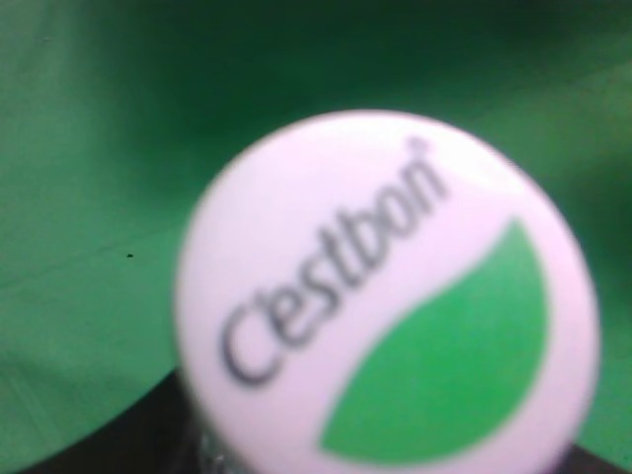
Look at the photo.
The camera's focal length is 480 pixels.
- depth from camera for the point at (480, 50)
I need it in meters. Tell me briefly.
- That's 0.437 m.
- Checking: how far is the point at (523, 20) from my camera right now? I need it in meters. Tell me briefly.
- Approximately 0.447 m.
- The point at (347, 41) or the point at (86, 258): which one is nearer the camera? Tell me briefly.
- the point at (86, 258)
